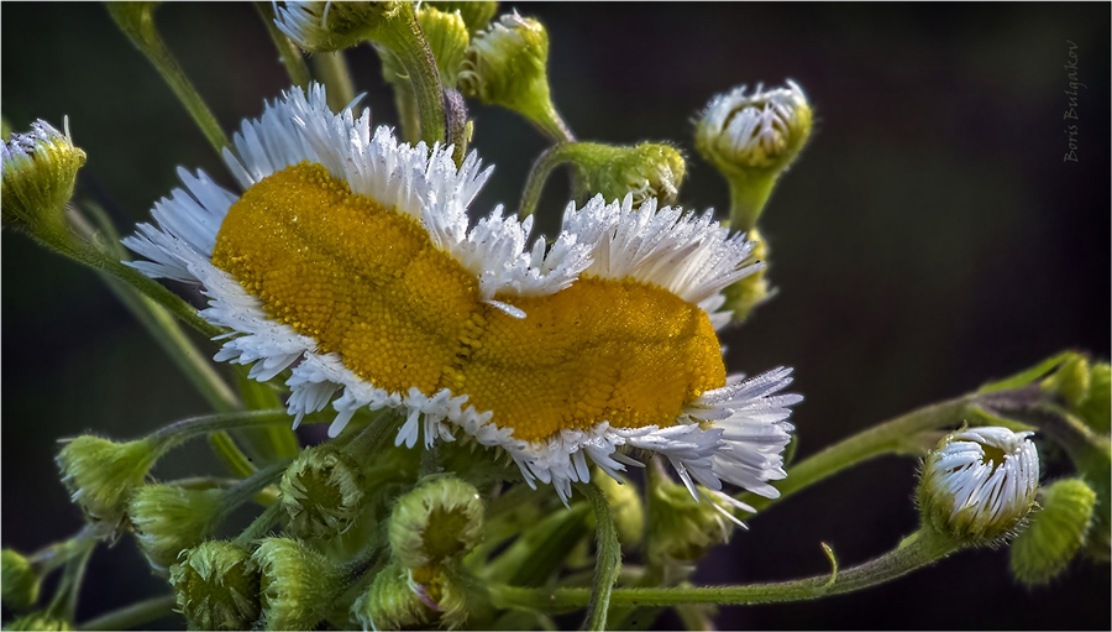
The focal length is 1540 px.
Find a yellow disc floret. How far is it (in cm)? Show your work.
Location: (450, 323)
Edges: (220, 234), (717, 386)
Size in the image = sqrt((717 - 220)^2 + (386 - 234)^2) = 520 px
True size ≈ 2.4 cm
Depth = focal length * true size / size in the image = 1540 * 2.4 / 520 = 7.1 cm
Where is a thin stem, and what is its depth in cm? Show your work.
Location: (754, 593)
Edges: (494, 604), (958, 548)
Size in the image = sqrt((958 - 494)^2 + (604 - 548)^2) = 467 px
True size ≈ 2.3 cm
Depth = focal length * true size / size in the image = 1540 * 2.3 / 467 = 7.6 cm
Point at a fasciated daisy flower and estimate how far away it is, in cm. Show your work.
Location: (471, 304)
Edges: (155, 205), (787, 413)
Size in the image = sqrt((787 - 155)^2 + (413 - 205)^2) = 665 px
True size ≈ 3.1 cm
Depth = focal length * true size / size in the image = 1540 * 3.1 / 665 = 7.2 cm
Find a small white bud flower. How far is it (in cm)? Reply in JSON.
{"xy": [980, 484], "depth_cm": 7.3}
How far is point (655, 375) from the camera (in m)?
0.07
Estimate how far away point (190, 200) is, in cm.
7.9
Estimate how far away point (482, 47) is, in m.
0.08
